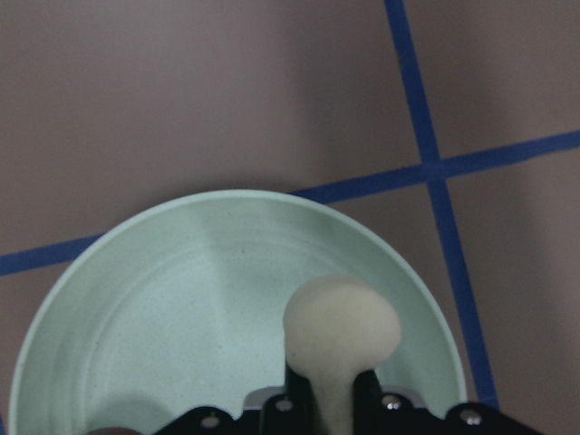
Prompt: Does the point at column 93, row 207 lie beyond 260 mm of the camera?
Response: no

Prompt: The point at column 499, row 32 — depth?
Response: about 221 mm

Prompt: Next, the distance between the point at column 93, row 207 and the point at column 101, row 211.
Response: about 4 mm

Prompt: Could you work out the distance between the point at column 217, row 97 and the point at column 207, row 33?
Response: about 34 mm

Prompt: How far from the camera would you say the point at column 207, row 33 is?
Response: about 216 mm

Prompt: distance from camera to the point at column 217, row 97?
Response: about 214 mm

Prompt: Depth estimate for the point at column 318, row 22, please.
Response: about 218 mm

